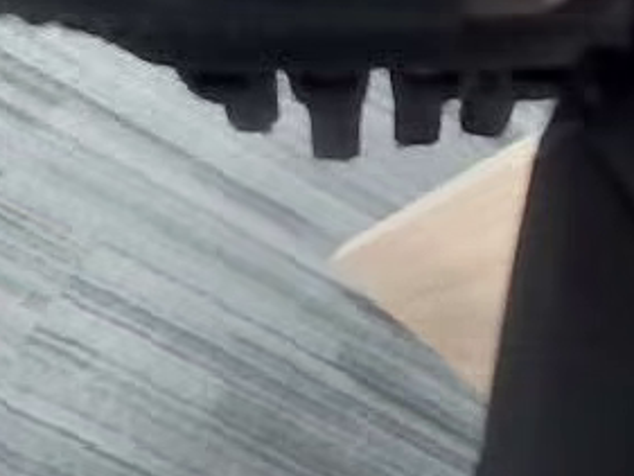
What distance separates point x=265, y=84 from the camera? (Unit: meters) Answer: 0.112m
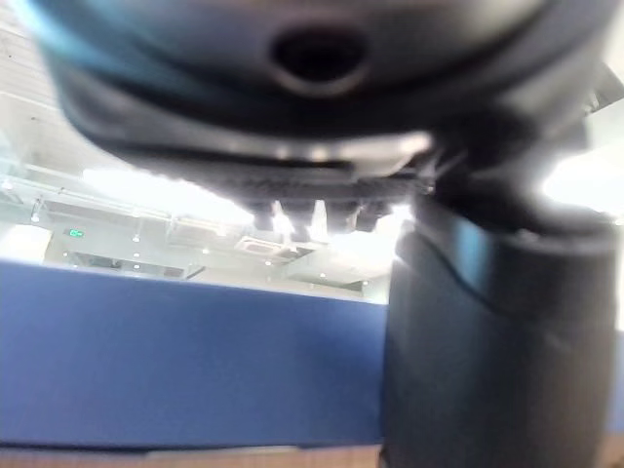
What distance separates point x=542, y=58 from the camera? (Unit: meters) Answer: 0.046m
